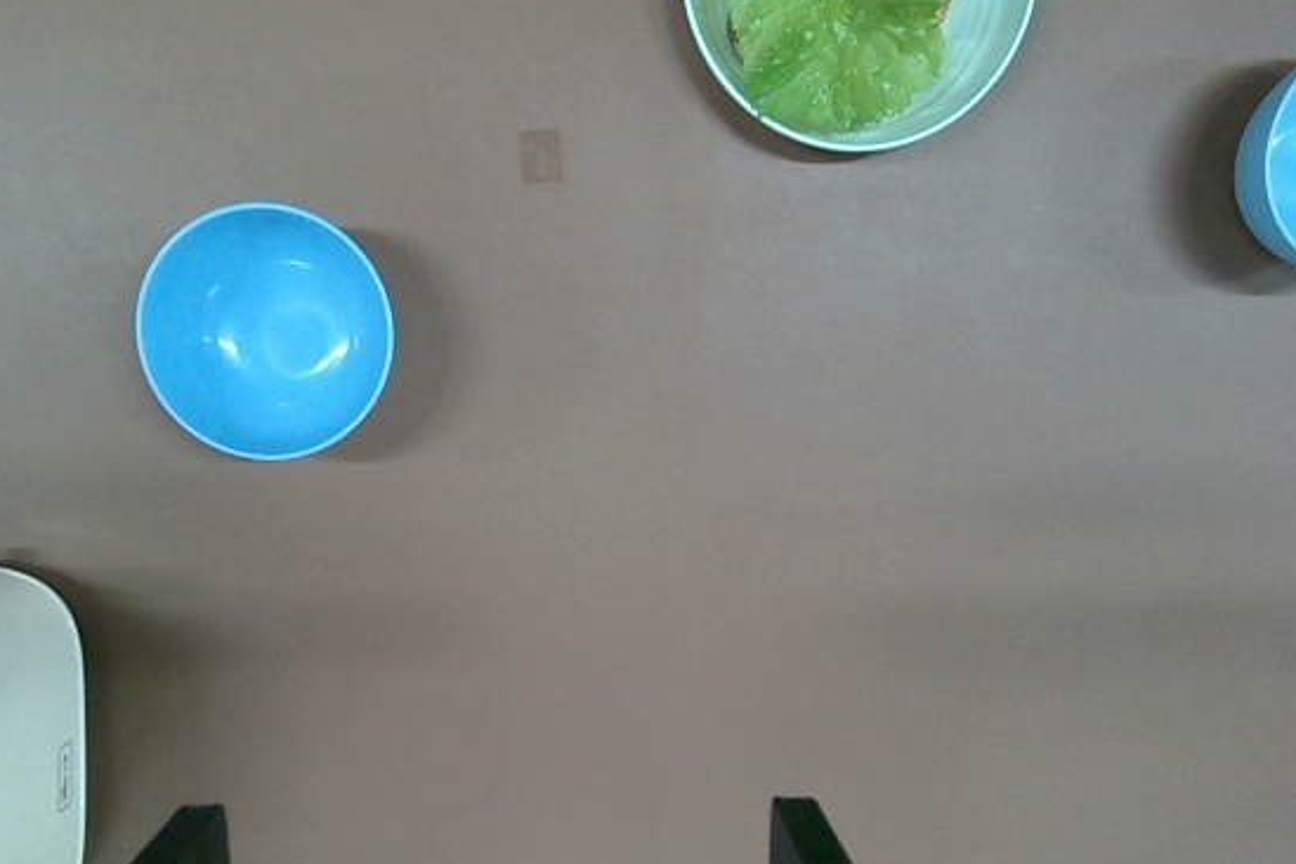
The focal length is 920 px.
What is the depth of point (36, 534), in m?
0.549
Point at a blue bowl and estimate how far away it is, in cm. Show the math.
Location: (263, 310)
Edges: (138, 331), (393, 331)
Size in pixels = 393 - 138 = 255 px
True size: about 13.2 cm
Distance from the camera = focal length * true size / size in pixels = 920 * 13.2 / 255 = 47.6 cm
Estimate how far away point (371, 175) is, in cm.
52.4
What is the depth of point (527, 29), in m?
0.514
